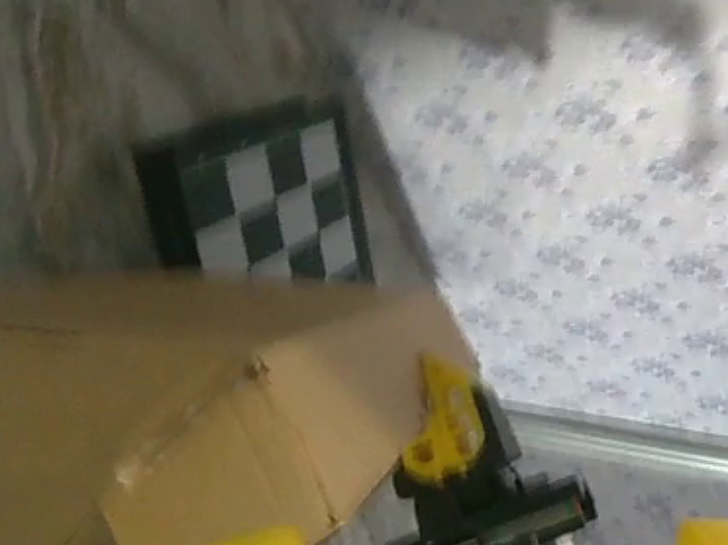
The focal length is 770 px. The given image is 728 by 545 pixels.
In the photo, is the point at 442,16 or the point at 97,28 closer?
the point at 97,28

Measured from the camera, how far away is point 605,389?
34.76 inches

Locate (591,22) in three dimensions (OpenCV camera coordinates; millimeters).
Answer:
(157, -173, 516)

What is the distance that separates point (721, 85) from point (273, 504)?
0.447 meters

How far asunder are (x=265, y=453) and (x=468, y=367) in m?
0.257

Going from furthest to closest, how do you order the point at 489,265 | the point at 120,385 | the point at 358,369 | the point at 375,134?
1. the point at 489,265
2. the point at 375,134
3. the point at 358,369
4. the point at 120,385

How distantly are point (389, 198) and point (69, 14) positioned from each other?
0.353 metres

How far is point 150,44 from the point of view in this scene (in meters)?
0.538

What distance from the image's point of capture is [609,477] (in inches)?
35.93

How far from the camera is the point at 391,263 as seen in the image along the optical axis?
78.8 centimetres

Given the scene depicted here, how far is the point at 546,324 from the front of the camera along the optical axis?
32.73 inches

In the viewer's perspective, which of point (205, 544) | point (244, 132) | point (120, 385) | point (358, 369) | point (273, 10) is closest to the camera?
point (205, 544)

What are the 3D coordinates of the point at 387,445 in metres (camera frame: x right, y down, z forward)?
(0.009, 0.063, 0.282)

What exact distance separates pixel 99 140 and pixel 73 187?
0.035 meters

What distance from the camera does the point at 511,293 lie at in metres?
0.814

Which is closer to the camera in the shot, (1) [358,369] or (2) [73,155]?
(1) [358,369]

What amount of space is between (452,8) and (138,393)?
443 mm

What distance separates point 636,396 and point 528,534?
0.608 meters

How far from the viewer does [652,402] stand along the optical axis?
0.860m

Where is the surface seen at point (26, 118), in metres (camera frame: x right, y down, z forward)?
(-0.193, -0.089, 0.475)

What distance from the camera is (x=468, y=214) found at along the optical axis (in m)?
0.743

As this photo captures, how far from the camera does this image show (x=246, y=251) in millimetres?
567

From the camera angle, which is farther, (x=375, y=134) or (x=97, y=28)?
(x=375, y=134)
